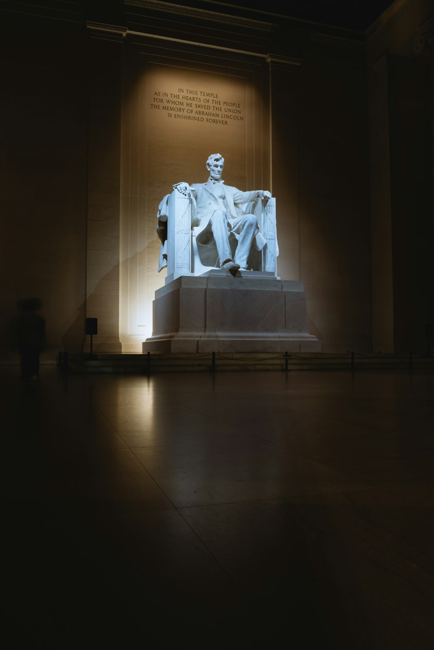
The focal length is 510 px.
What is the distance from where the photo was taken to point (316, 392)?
4.64m

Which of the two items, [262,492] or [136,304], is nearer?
[262,492]

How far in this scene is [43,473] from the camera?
5.79 ft

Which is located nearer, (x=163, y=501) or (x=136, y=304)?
(x=163, y=501)

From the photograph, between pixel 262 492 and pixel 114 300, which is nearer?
pixel 262 492

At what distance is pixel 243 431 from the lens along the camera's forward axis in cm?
257

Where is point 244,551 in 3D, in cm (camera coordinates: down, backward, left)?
(49, -110, -6)

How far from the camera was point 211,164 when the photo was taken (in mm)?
11000

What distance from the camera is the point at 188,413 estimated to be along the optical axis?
10.6 feet

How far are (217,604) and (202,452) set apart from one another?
1202 mm

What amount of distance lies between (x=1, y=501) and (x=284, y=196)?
43.7ft

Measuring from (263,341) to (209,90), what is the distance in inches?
319

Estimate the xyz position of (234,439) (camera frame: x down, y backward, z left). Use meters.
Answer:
(0.53, -2.35, -0.08)

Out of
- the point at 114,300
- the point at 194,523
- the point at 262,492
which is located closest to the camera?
the point at 194,523

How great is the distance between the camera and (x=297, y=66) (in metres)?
14.4

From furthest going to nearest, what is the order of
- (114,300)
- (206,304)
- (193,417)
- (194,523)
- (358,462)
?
(114,300) > (206,304) > (193,417) > (358,462) > (194,523)

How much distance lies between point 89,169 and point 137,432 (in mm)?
11149

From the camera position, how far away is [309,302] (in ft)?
45.8

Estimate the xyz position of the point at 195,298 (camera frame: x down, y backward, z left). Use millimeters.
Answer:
(-489, -9438, 389)

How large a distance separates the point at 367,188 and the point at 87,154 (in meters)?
7.92

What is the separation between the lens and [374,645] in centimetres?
79

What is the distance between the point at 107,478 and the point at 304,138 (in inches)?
557

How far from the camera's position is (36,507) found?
1403 mm
